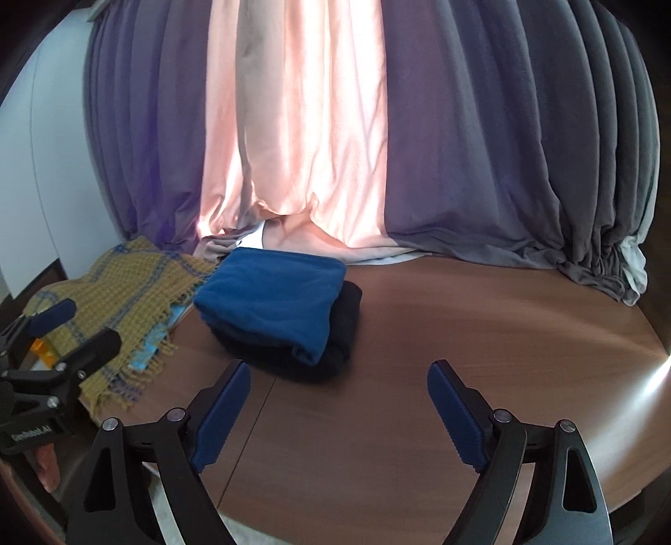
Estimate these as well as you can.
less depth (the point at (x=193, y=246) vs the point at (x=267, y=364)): the point at (x=267, y=364)
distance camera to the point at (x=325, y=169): 508 millimeters
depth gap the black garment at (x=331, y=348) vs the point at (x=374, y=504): 142 millimeters
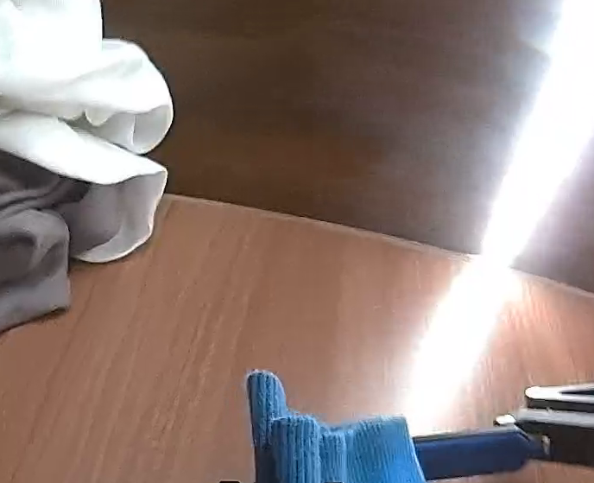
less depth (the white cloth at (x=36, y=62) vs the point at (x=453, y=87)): the white cloth at (x=36, y=62)
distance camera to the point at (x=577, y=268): 328 millimeters
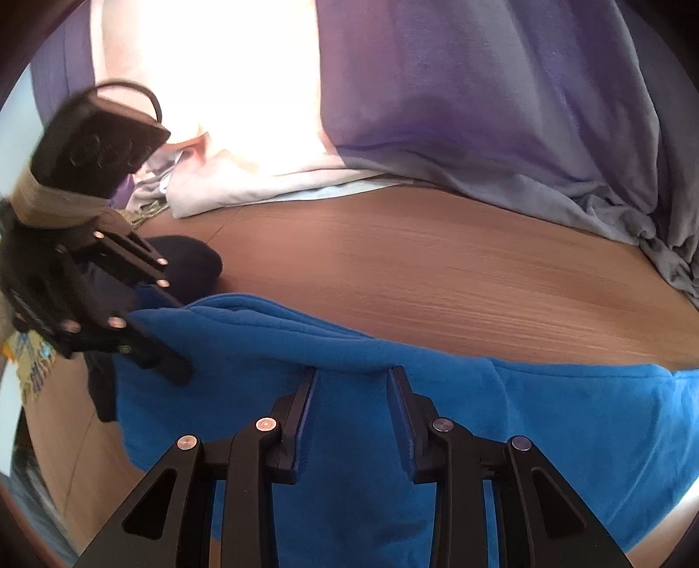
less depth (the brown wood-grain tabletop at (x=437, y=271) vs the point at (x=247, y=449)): the point at (x=247, y=449)
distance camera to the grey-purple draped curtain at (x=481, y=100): 199 millimeters
